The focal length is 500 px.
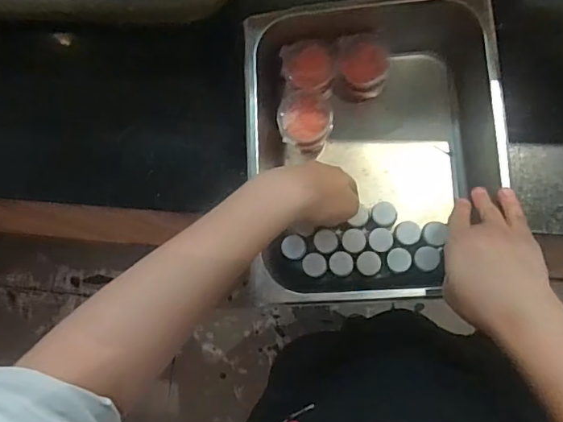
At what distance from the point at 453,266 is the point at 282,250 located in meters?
0.187

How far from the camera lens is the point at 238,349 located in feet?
4.720

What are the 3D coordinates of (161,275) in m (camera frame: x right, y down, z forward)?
(-0.089, 0.048, 0.376)

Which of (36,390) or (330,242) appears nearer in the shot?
(36,390)

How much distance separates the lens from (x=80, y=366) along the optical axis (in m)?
0.335

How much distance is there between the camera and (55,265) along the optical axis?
1.632 m

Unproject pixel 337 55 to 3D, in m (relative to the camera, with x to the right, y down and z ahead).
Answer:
(0.064, -0.175, 0.566)

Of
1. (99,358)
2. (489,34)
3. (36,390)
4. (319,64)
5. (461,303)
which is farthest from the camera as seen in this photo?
(319,64)

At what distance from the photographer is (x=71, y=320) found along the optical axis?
1.145 ft

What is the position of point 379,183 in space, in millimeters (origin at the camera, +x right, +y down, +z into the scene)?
(117, -33, 595)

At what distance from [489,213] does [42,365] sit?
15.44 inches

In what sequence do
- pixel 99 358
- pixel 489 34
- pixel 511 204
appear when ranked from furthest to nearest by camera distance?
pixel 489 34 → pixel 511 204 → pixel 99 358

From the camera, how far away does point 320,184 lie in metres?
0.440

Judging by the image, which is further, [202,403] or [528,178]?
[202,403]

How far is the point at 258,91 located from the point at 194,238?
8.33 inches

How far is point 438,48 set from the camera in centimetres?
63.6

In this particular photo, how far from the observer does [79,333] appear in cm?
34.4

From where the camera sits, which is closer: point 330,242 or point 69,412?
point 69,412

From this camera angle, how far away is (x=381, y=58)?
57.4 centimetres

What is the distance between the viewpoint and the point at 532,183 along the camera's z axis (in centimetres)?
56.6

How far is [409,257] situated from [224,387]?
1059 millimetres

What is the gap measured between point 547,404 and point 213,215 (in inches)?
11.22

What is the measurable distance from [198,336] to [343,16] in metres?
1.118
